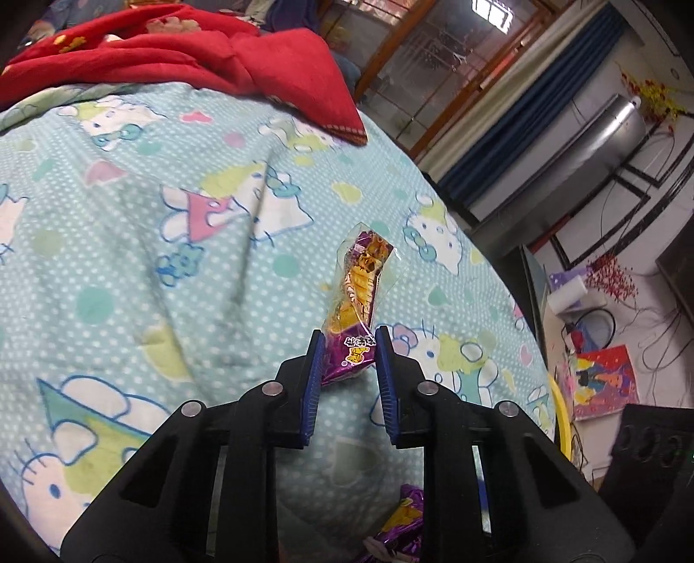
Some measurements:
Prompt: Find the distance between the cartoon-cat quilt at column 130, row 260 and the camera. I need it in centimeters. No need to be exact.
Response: 9

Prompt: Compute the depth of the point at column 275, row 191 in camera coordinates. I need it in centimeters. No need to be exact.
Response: 19

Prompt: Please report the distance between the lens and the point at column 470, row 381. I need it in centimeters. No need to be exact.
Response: 19

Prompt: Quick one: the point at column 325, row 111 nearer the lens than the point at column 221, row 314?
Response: Nope

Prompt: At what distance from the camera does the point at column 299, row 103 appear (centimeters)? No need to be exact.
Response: 28

